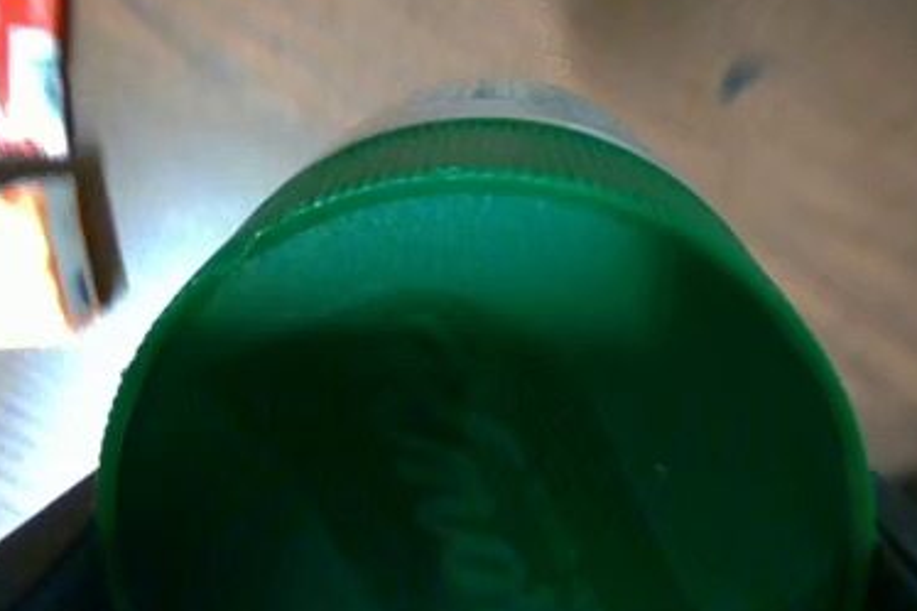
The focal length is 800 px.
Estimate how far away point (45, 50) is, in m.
0.270
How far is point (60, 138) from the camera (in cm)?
27.8
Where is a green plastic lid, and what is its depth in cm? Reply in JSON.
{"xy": [484, 428], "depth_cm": 6.6}
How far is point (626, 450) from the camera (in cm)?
6.6
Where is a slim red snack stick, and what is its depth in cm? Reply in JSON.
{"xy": [11, 62], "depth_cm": 26.8}
